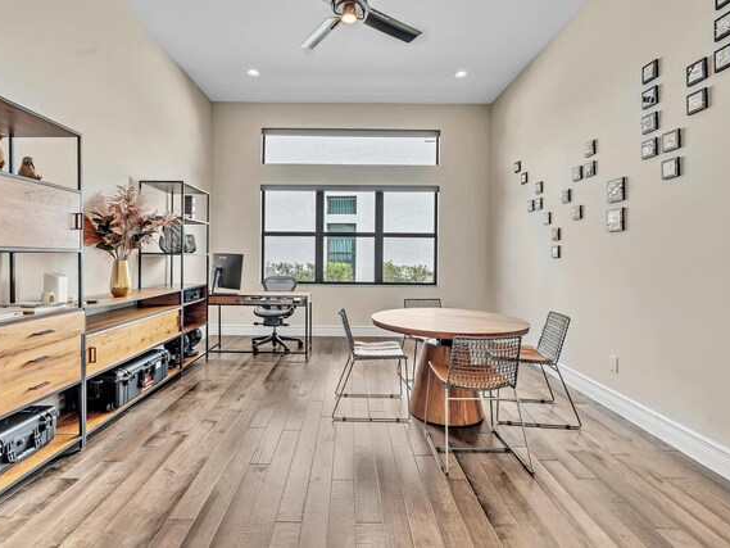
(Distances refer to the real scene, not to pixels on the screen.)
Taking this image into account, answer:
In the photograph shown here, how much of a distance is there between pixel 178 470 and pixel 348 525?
3.50 ft

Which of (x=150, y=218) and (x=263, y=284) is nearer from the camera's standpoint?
(x=150, y=218)

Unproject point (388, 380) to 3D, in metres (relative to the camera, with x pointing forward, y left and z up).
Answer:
(4.05, -0.23, -1.06)

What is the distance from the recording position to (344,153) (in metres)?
6.08

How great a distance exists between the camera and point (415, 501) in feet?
6.66

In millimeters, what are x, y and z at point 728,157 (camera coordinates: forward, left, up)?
(2366, -2057, 662)

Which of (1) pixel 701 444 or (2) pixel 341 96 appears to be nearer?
(1) pixel 701 444

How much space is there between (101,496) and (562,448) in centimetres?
267

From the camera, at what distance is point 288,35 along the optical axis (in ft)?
13.7

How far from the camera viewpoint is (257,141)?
5.98 metres

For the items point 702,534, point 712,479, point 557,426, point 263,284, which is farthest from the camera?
point 263,284

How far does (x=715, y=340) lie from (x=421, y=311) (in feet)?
6.21

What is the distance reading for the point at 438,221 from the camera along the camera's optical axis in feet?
20.3

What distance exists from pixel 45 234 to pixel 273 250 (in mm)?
3985

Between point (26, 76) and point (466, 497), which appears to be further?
point (26, 76)

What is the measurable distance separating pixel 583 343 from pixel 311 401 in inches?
98.6

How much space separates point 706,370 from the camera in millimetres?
2488

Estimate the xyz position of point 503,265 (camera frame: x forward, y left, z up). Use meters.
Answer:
(5.65, -1.90, 0.12)

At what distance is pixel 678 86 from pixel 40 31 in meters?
4.30

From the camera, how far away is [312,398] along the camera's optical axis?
3489 mm

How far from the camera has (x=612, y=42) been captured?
3381 mm

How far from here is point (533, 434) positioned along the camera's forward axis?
2.86m

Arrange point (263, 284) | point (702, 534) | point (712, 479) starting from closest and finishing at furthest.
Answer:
point (702, 534) < point (712, 479) < point (263, 284)
